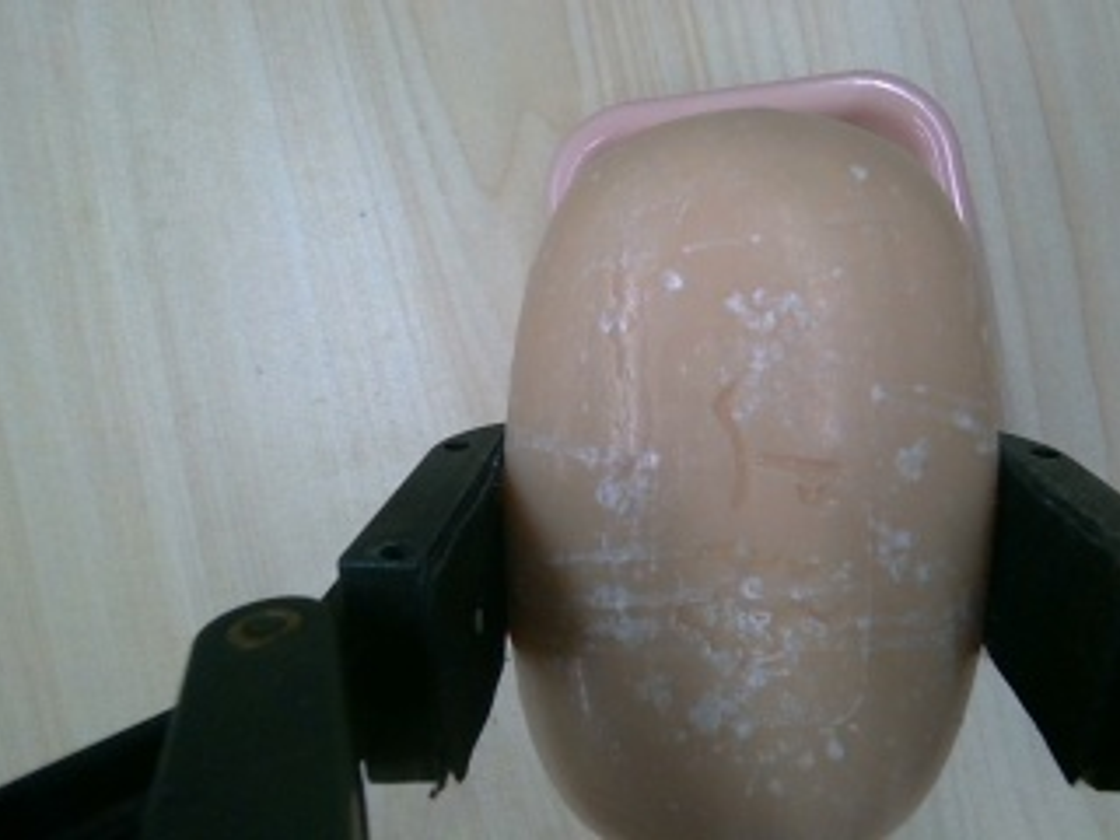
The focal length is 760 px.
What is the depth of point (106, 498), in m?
0.18
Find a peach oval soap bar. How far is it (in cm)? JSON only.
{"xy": [750, 435], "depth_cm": 6.7}
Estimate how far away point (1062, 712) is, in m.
0.07
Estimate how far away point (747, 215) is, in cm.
6.9
